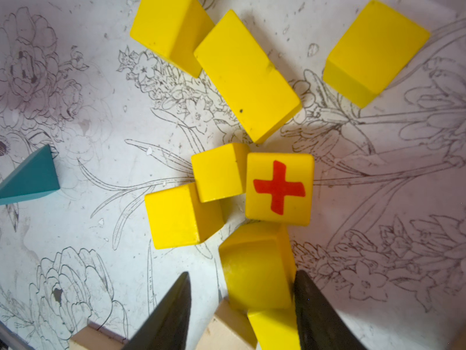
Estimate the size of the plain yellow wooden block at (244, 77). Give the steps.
Physical size: about 6.1 cm
Edges: (210, 32), (281, 126)
Size in pixels = sqrt((281 - 210)^2 + (126 - 32)^2) = 118 px
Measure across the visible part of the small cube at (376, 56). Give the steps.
Physical size: about 2.5 cm
Edges: (345, 33), (398, 73)
Size in pixels = sqrt((398 - 345)^2 + (73 - 33)^2) = 66 px
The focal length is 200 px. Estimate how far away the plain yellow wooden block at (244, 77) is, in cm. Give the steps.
Depth = focal length * physical size / size in pixels = 200 * 6.1 / 118 = 10.3 cm
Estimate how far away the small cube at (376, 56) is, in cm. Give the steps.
Depth = focal length * physical size / size in pixels = 200 * 2.5 / 66 = 7.6 cm
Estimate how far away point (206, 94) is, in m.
0.13
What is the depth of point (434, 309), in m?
0.10
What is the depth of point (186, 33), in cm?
10.2
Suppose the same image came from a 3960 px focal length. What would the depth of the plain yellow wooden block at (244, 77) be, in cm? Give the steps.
Depth = focal length * physical size / size in pixels = 3960 * 6.1 / 118 = 204.7 cm
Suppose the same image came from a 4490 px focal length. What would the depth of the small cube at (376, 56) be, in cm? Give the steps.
Depth = focal length * physical size / size in pixels = 4490 * 2.5 / 66 = 170.1 cm
